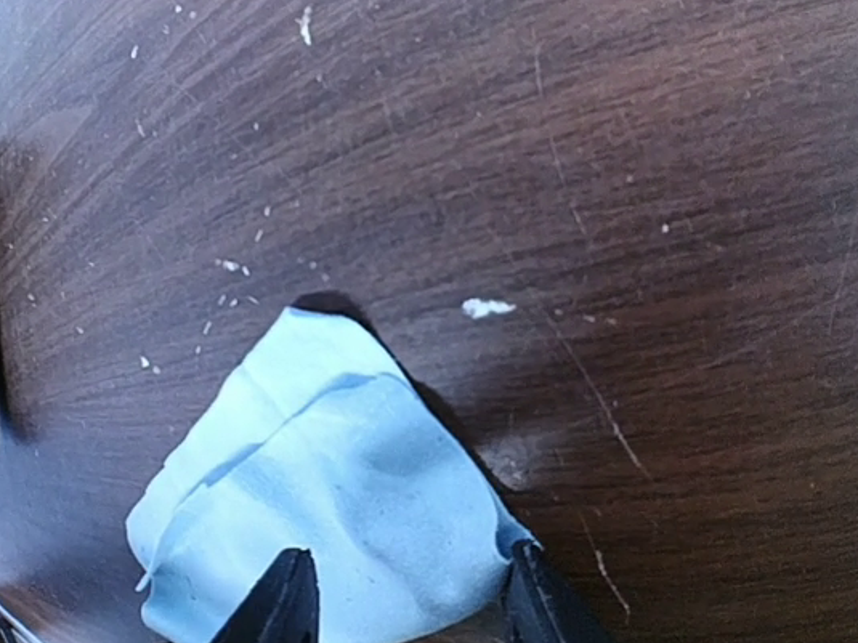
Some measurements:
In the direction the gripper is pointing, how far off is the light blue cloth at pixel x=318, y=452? About 0.9 inches.
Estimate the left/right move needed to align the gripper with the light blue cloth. Left by 0.8 inches.
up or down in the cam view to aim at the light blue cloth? Up.
